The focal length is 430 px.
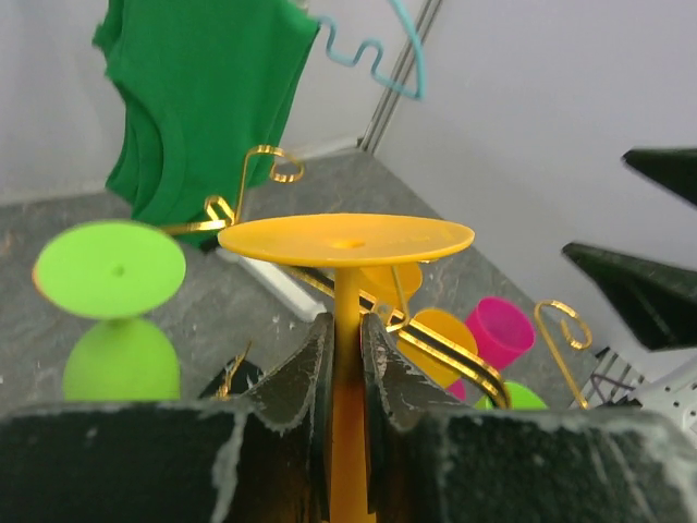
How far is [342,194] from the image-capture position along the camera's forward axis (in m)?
0.903

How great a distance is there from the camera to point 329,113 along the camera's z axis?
0.934 m

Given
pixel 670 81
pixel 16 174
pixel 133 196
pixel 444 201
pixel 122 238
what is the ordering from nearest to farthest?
pixel 122 238 → pixel 133 196 → pixel 16 174 → pixel 670 81 → pixel 444 201

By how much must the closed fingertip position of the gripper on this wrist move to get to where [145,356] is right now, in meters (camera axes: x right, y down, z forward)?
(-0.142, 0.047, 0.141)

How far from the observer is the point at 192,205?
48.7 centimetres

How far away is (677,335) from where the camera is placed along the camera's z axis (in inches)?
9.54

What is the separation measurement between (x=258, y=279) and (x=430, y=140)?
0.568m

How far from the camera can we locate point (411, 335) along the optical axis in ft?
0.994

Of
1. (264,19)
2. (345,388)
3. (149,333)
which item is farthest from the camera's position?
(264,19)

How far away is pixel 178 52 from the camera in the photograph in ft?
1.293

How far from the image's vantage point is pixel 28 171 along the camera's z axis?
58.0 cm

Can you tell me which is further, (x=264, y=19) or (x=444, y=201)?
(x=444, y=201)

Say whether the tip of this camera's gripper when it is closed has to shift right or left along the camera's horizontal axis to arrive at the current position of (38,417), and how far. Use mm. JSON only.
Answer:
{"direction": "left", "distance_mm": 22}

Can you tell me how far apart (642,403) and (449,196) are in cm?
59.8

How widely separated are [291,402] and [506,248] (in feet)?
3.078

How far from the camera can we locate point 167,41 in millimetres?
387

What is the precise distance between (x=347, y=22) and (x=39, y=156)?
1.810ft

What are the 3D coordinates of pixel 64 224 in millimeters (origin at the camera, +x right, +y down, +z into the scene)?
(-413, -51, 598)

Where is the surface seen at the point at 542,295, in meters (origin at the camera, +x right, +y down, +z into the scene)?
(0.407, 0.076, 0.918)

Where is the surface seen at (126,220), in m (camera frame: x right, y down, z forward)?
(-0.348, -0.061, 0.643)

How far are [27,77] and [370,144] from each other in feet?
2.447

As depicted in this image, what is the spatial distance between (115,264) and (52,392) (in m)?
0.304

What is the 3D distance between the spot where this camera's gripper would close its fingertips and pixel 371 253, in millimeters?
42

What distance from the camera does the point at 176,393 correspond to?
32.3 centimetres

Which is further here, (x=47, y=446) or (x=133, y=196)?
(x=133, y=196)

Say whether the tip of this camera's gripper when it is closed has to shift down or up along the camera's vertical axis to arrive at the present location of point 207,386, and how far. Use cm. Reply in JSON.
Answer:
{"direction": "down", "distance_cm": 12.7}

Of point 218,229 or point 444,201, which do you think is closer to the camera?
point 218,229
